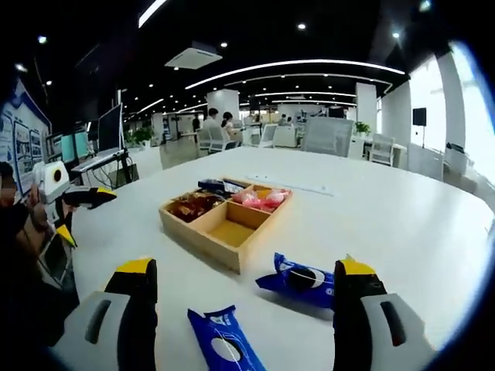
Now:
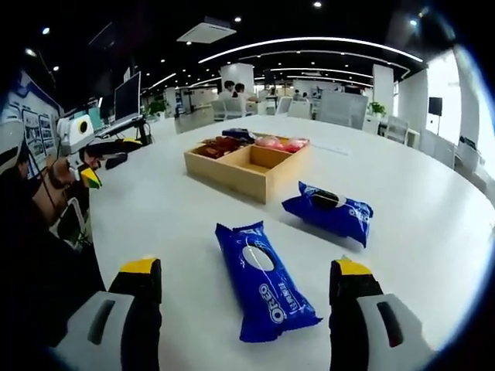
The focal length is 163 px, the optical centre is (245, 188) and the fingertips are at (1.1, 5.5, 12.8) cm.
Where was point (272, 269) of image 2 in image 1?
[239, 359]
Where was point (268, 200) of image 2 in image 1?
[243, 272]
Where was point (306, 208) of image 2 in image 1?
[282, 286]
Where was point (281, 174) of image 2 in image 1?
[258, 240]
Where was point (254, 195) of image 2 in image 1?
[228, 265]
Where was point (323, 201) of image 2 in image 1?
[299, 279]
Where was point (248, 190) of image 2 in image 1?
[222, 259]
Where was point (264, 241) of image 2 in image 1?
[232, 331]
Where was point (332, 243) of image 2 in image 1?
[309, 317]
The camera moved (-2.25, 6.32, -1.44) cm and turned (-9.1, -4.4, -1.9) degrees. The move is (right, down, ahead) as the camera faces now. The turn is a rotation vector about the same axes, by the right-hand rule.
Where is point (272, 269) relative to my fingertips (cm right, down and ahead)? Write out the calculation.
Same point in image 1: (239, 359)
Lens distortion: too large to triangulate
Depth by eye ≈ 10.9 cm
Right of the camera ≈ 2.0 cm
Down from the camera ≈ 6.0 cm
From the fingertips = (right, down, depth) - fingertips = (2.0, 6.0, 10.9) - (1.1, 5.5, 12.8) = (0.9, 0.5, -1.9) cm
Between the fingers? yes
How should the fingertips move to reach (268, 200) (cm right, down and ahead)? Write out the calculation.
Same point in image 1: (243, 272)
Lens distortion: too large to triangulate
Depth by eye ≈ 24.4 cm
Right of the camera = (x - centre x) · depth / focal length = (268 - 245) · 24.4 / 163 = 3.4 cm
Down from the camera = (y - centre y) · depth / focal length = (200 - 188) · 24.4 / 163 = 1.8 cm
From the fingertips = (right, down, depth) - fingertips = (3.4, 1.8, 24.4) - (1.1, 5.5, 12.8) = (2.3, -3.7, 11.6) cm
Between the fingers? no
